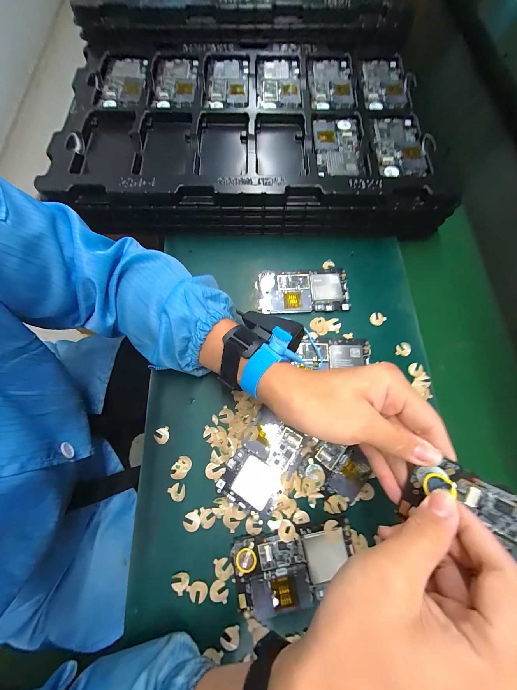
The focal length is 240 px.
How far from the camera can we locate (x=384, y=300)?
34.7cm

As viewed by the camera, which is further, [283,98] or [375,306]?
[283,98]

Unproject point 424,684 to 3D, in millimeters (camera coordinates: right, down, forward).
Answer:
(74, 151, 109)

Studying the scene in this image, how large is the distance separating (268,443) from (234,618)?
162 mm

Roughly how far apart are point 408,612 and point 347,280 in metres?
0.33

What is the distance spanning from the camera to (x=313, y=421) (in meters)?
0.19

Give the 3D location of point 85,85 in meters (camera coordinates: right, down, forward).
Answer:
(-0.276, -0.412, 0.388)

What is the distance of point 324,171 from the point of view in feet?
1.12

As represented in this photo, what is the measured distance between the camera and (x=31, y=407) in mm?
256

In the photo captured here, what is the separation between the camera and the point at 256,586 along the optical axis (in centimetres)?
24.2

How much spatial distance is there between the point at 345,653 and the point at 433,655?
0.04m

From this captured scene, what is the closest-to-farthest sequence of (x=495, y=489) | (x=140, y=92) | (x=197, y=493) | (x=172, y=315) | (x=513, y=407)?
(x=495, y=489) → (x=172, y=315) → (x=197, y=493) → (x=140, y=92) → (x=513, y=407)

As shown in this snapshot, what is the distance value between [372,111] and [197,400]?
507mm

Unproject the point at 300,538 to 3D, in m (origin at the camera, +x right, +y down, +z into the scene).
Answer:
(0.044, 0.201, 0.253)

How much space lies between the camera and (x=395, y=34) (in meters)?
0.41

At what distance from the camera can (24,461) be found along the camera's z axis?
21.3 centimetres

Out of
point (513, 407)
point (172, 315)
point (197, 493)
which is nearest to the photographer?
point (172, 315)

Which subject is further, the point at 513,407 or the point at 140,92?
the point at 513,407

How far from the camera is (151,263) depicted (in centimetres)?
28.1

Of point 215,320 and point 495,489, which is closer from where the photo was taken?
point 495,489

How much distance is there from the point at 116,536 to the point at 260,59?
81.1cm

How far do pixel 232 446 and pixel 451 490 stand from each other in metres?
0.20

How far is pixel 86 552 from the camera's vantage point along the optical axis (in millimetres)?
358
